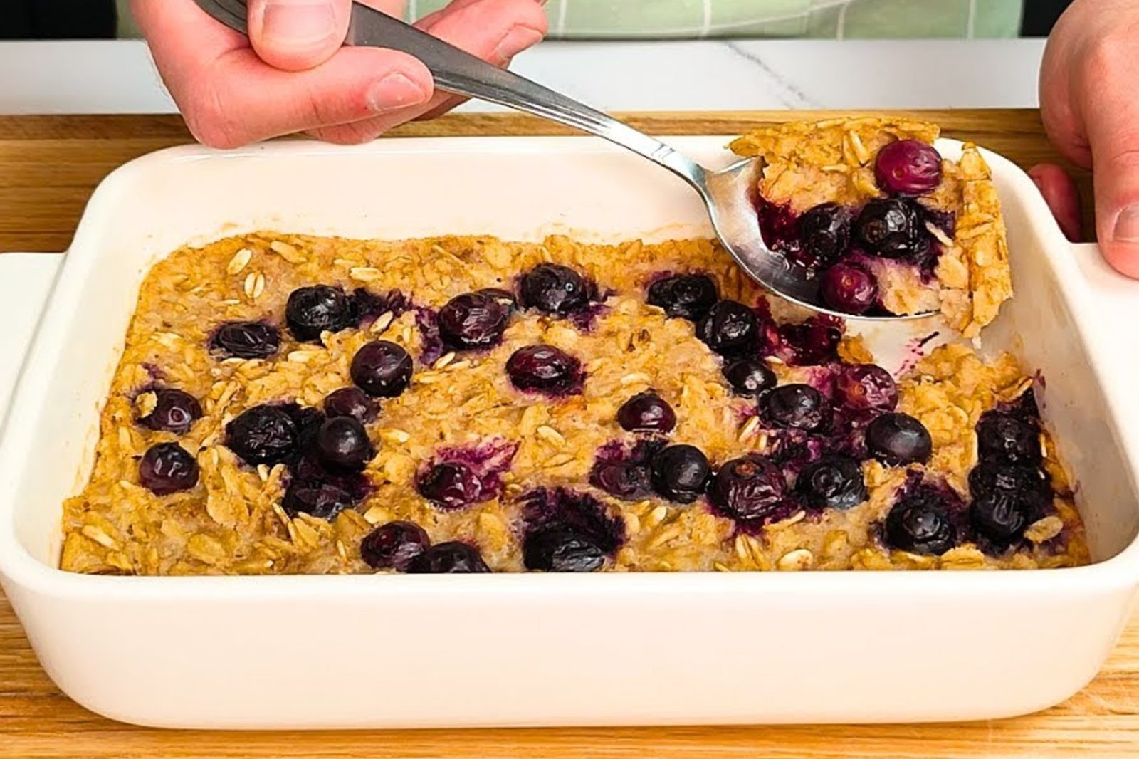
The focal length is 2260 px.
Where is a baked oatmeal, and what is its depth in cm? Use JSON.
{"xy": [556, 409], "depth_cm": 48.8}
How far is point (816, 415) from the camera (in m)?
0.49
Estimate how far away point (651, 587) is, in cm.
41.1
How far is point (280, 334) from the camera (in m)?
0.52
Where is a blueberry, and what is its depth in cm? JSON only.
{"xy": [449, 559], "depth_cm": 44.4}
